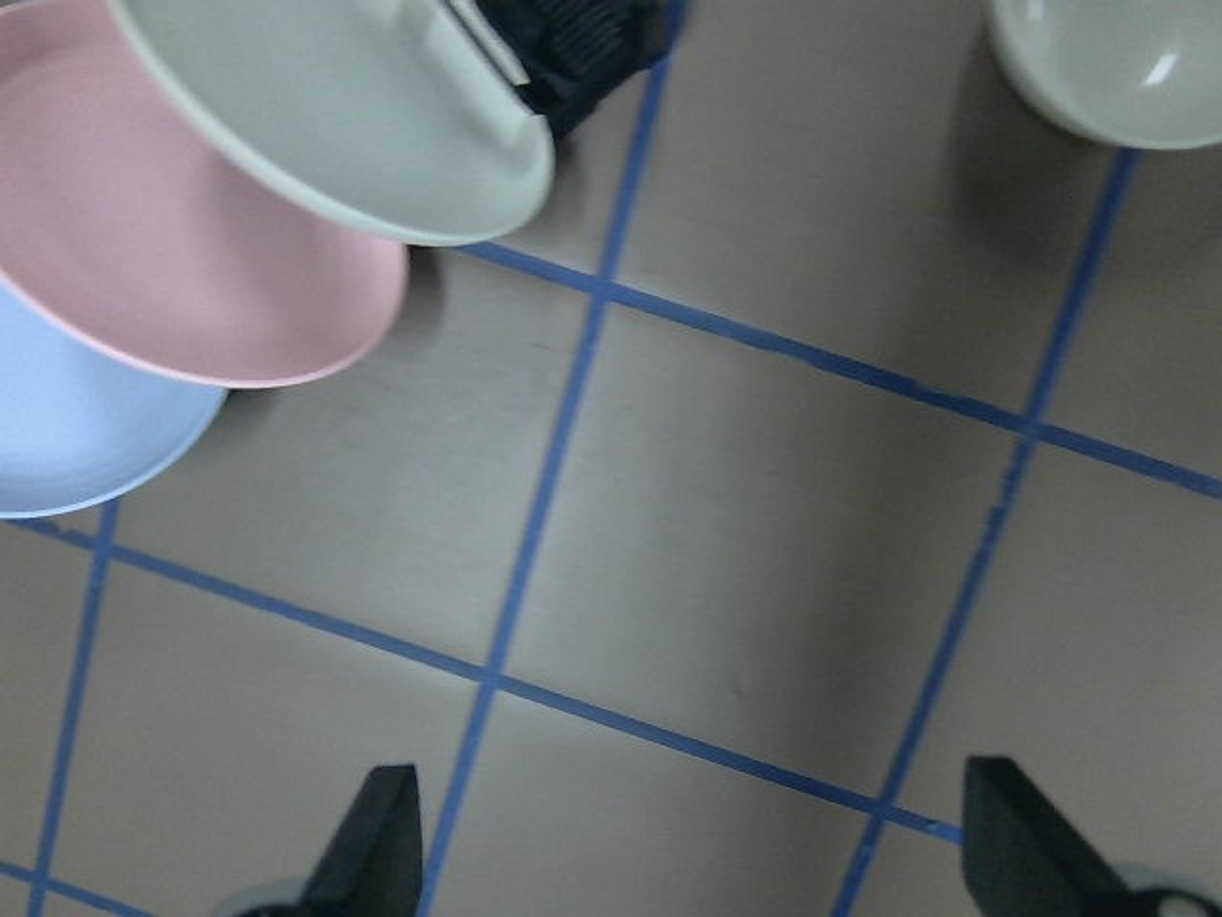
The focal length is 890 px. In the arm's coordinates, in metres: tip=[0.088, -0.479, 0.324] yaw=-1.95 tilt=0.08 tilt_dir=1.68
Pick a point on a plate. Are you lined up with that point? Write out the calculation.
Plate: pixel (142, 243)
Where the gripper would land: (685, 473)
Offset right in the picture ≈ -0.255 m
Offset up in the picture ≈ 0.123 m
Picture right, in the arm's axes = (cos(yaw), sin(yaw)) = (cos(-1.95), sin(-1.95)) = (-0.370, -0.929)
Picture up, in the arm's axes = (-sin(yaw), cos(yaw)) = (0.929, -0.370)
Move = offset right · picture right + offset up · picture up = -0.255 · (-0.370, -0.929) + 0.123 · (0.929, -0.370) = (0.209, 0.191) m
Goal = tip + move = (0.088, -0.479) + (0.209, 0.191) = (0.297, -0.288) m
Length of the move = √(0.209² + 0.191²) = 0.283 m
Lined up (within 0.02 m)? 0.283 ≥ 0.02, so no
